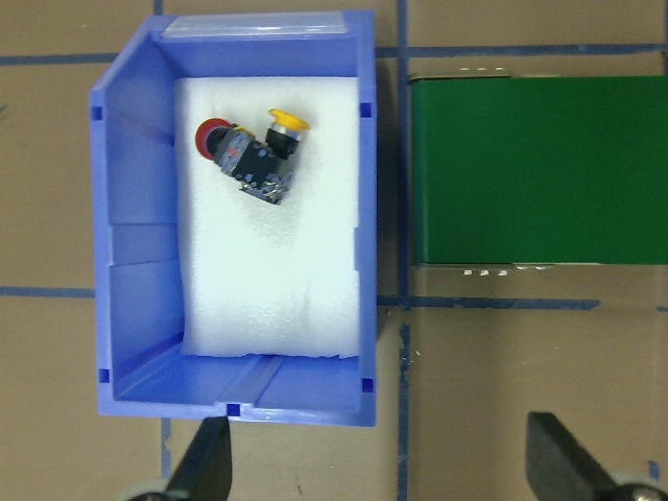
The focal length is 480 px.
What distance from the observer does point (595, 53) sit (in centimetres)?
44.7

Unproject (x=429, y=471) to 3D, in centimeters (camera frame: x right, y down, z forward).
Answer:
(9.1, 21.5, 47.6)

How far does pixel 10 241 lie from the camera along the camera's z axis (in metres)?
0.496

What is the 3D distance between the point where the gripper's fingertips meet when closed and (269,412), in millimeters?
199

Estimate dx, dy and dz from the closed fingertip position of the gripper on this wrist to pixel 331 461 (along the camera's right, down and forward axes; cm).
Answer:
(-1.8, 15.1, 32.2)

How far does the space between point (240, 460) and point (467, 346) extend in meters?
0.255

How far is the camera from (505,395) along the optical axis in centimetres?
46.7

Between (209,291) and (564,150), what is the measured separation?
12.91 inches

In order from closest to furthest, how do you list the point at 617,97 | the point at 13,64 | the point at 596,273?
1. the point at 617,97
2. the point at 596,273
3. the point at 13,64

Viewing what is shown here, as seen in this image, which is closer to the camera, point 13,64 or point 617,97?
point 617,97

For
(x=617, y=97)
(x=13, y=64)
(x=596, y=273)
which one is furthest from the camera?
(x=13, y=64)

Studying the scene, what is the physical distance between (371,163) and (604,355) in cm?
30.9

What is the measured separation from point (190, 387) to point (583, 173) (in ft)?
1.161

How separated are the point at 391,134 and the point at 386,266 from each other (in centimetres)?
12.8

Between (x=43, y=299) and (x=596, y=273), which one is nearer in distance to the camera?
(x=596, y=273)

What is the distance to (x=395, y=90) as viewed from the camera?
18.18 inches

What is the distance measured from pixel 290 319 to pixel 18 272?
0.293 m

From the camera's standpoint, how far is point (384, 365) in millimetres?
474

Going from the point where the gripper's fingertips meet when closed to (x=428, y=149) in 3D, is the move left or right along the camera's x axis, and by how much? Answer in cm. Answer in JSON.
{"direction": "right", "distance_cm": 6.2}

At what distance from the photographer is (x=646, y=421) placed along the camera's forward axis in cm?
45.9

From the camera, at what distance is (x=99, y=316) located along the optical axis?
0.349m

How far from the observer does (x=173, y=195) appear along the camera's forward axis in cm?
44.9

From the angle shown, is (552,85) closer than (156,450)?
Yes

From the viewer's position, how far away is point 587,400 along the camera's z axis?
1.516 feet

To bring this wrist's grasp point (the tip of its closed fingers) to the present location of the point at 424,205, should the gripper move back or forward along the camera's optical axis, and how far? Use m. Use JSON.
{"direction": "forward", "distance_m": 0.235}

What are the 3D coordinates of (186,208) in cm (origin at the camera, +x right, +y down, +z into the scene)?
(-14.0, -4.1, 44.9)

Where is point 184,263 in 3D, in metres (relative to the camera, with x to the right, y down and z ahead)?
(-0.142, 0.010, 0.451)
